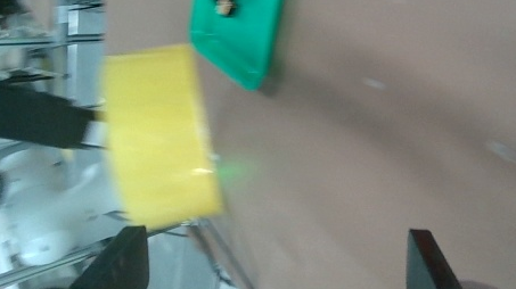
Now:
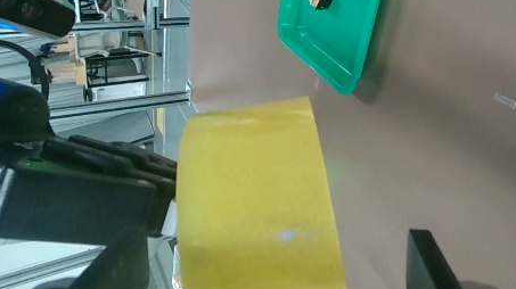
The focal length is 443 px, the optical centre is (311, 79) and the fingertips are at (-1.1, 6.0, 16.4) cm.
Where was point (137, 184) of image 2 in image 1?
[70, 106]
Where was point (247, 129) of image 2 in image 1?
[149, 60]
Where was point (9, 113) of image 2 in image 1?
out of view
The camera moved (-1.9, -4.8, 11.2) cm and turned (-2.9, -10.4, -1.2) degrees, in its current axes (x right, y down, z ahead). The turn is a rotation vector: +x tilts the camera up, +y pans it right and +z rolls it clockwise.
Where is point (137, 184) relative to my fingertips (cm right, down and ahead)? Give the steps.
Same point in image 1: (70, 106)
Lens distortion: small
Without the rotation = (70, 106) rotated by (2.9, 10.4, 1.2) degrees = (166, 78)
Shift in y = 78 - 184 = -106 px
Pixels from centre = 78 - 79 = -1 px
Depth = (focal length × move down - pixels from centre × move ahead) / shift = (443 × (-4.8) - (-1) × 11.2) / (-106) = (-2126.4 - (-11.2)) / (-106) = -2115.2 / (-106) = 20.0 cm
Right of the camera = (x - centre x) × depth / focal length = (137 - 311) × 20.0 / 443 = -7.9 cm
Down from the camera = (y - centre y) × depth / focal length = (184 - 79) × 20.0 / 443 = 4.7 cm
From the fingertips = (right, down, depth) - fingertips = (-7.9, 4.7, 20.0) - (-1.1, 6.0, 16.4) = (-6.8, -1.3, 3.6) cm
Between the fingers? no
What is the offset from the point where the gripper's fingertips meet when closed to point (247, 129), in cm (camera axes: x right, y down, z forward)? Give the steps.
Same point in image 1: (149, 60)
Lens distortion: small
Without the rotation = (149, 60) rotated by (2.9, 10.4, 1.2) degrees = (236, 36)
Shift in y = 36 - 129 = -93 px
Pixels from centre = 36 - 79 = -43 px
Depth = (focal length × move down - pixels from centre × move ahead) / shift = (443 × (-4.8) - (-43) × 11.2) / (-93) = (-2126.4 - (-481.6)) / (-93) = -1644.8 / (-93) = 17.7 cm
Right of the camera = (x - centre x) × depth / focal length = (247 - 311) × 17.7 / 443 = -2.6 cm
Down from the camera = (y - centre y) × depth / focal length = (129 - 79) × 17.7 / 443 = 2.0 cm
From the fingertips = (right, down, depth) - fingertips = (-2.6, 2.0, 17.7) - (-1.1, 6.0, 16.4) = (-1.5, -4.0, 1.3) cm
Between the fingers? no
